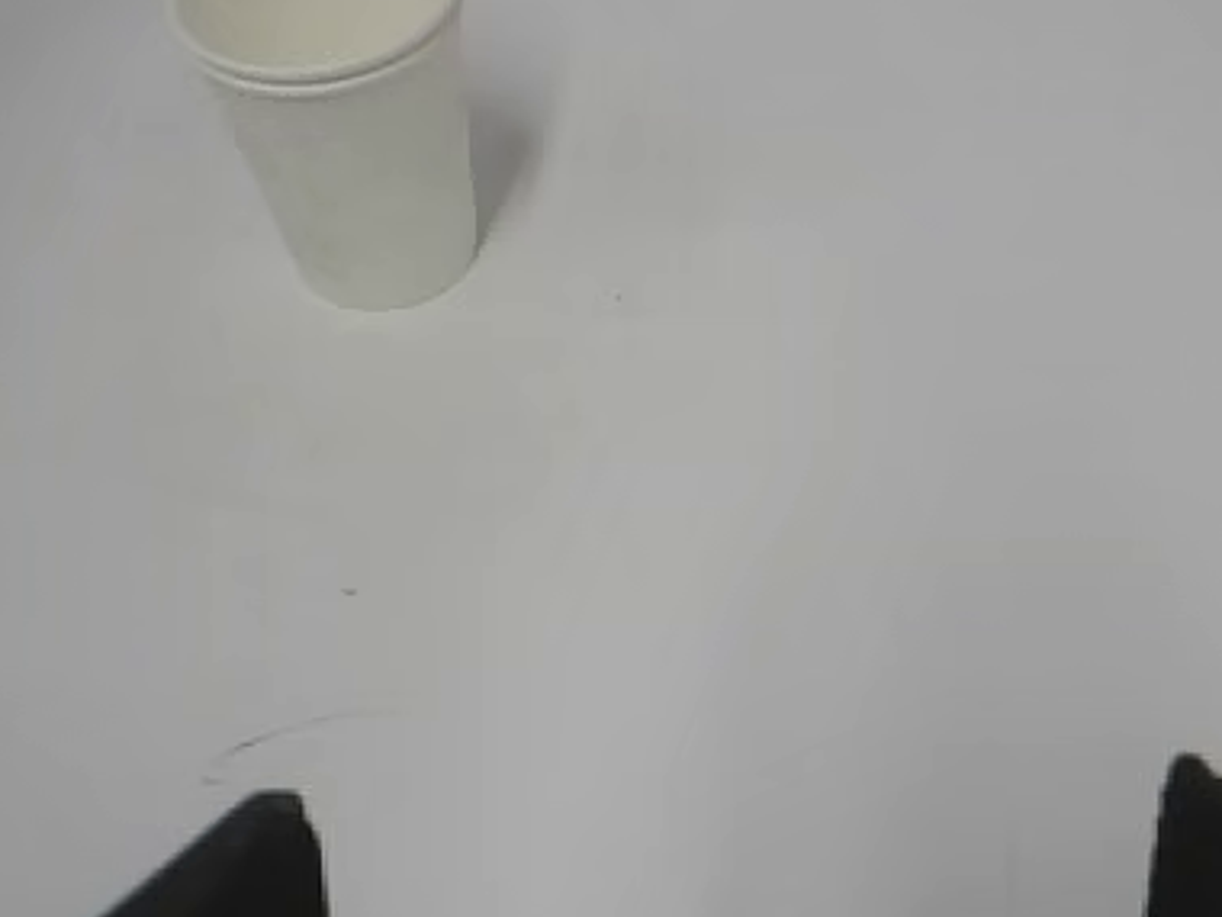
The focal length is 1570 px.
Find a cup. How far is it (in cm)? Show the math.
Location: (332, 94)
Edge pixels: (242, 156), (459, 43)
Span in pixels = √((459 − 242)² + (156 − 43)²) = 245 px
Real span ≈ 6.1 cm
Distance from the camera = focal length × real span / span in pixels = 1570 × 6.1 / 245 = 39.1 cm
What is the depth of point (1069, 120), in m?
0.49
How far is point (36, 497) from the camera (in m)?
0.41
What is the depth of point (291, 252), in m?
0.44
